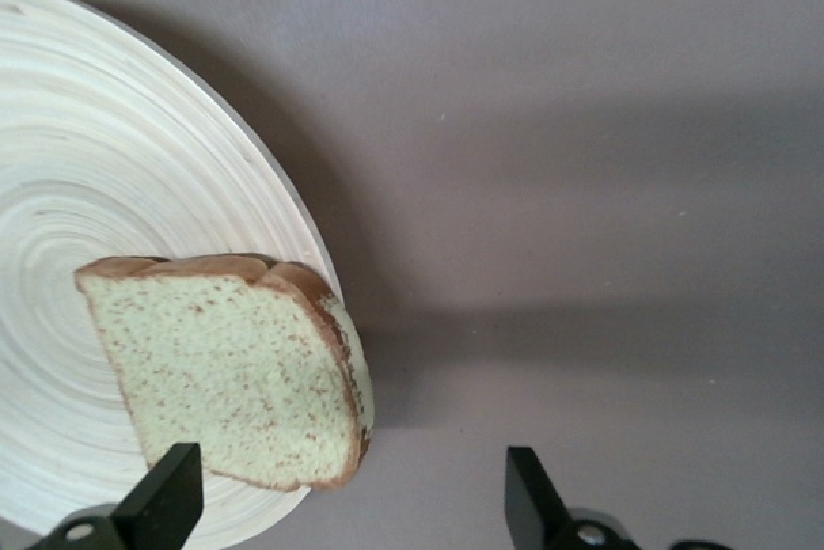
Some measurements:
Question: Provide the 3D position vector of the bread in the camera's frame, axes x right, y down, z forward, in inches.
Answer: (-2.7, 1.5, 8.9)

